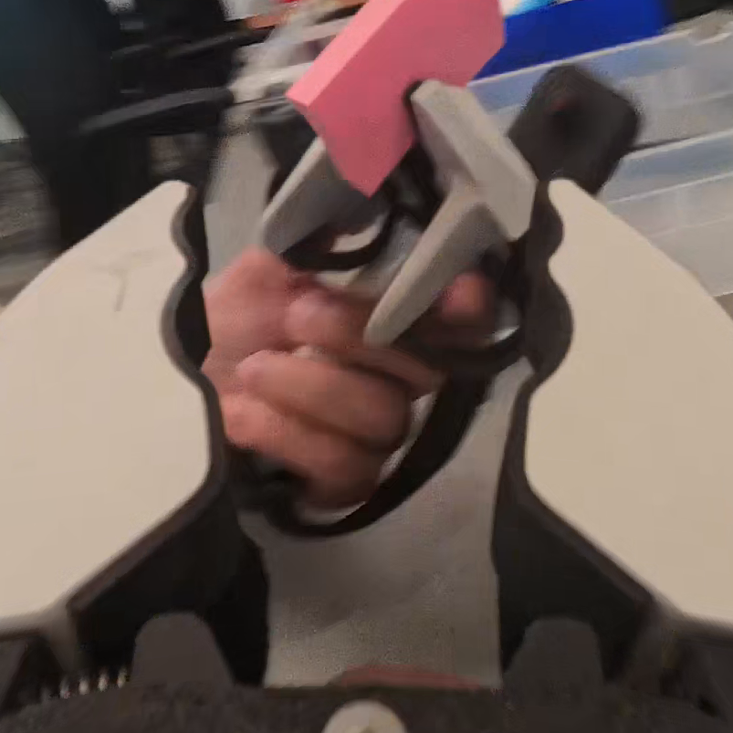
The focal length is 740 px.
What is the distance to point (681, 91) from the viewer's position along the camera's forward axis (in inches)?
20.85

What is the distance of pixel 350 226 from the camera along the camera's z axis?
0.229 meters

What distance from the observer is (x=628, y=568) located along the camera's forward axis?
0.224ft

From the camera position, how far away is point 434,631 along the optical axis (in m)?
0.287

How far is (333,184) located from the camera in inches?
7.92

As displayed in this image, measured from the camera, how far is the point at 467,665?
0.898 feet

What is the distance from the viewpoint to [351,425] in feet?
0.757
